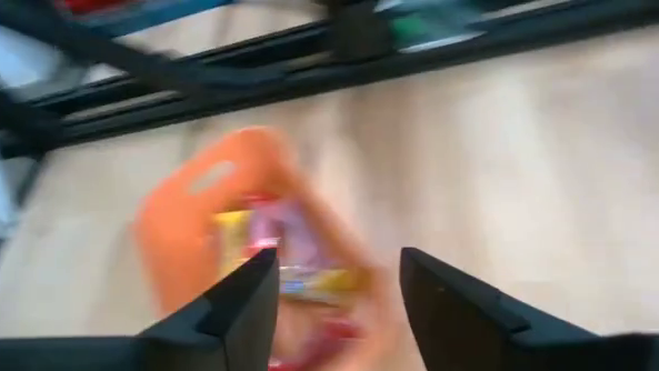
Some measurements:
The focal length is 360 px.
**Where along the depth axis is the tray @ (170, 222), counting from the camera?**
231 millimetres.

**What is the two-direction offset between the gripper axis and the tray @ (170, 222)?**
Left by 101 millimetres and down by 39 millimetres.

